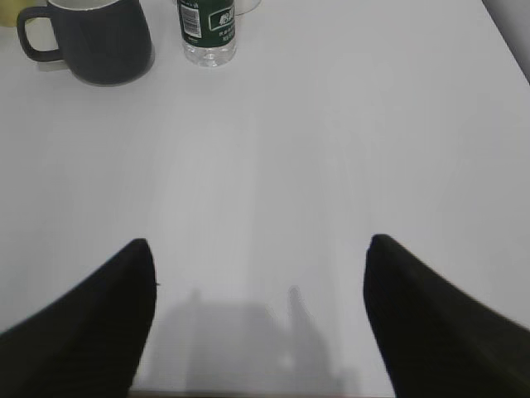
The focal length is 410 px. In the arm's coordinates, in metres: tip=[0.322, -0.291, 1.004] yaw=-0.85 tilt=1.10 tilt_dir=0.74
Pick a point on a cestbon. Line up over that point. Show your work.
Cestbon: pixel (208, 28)
Going straight down, the gripper lands at: (270, 390)
Gap right in the picture: about -0.051 m
Gap up in the picture: about 0.307 m
Picture right, in the arm's axes = (cos(yaw), sin(yaw)) = (cos(-0.85), sin(-0.85)) = (0.660, -0.751)
Picture up, in the arm's axes = (-sin(yaw), cos(yaw)) = (0.751, 0.660)
Move = gap right * picture right + gap up * picture up = -0.051 * (0.660, -0.751) + 0.307 * (0.751, 0.660) = (0.197, 0.241) m
Target = tip + move = (0.322, -0.291) + (0.197, 0.241) = (0.519, -0.050) m
Length of the move = sqrt(0.197^2 + 0.241^2) = 0.311 m
Lined up already (within 0.02 m)? 0.311 >= 0.02, so no
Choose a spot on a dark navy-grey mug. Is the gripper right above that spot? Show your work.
Dark navy-grey mug: pixel (95, 42)
Going straight down, the gripper lands at: (270, 390)
Gap right in the picture: about -0.146 m
Gap up in the picture: about 0.269 m
Picture right, in the arm's axes = (cos(yaw), sin(yaw)) = (cos(-0.85), sin(-0.85)) = (0.660, -0.751)
Picture up, in the arm's axes = (-sin(yaw), cos(yaw)) = (0.751, 0.660)
Move = gap right * picture right + gap up * picture up = -0.146 * (0.660, -0.751) + 0.269 * (0.751, 0.660) = (0.106, 0.287) m
Target = tip + move = (0.322, -0.291) + (0.106, 0.287) = (0.428, -0.004) m
Length of the move = sqrt(0.106^2 + 0.287^2) = 0.306 m
Lined up (within 0.02 m)? 0.306 >= 0.02, so no
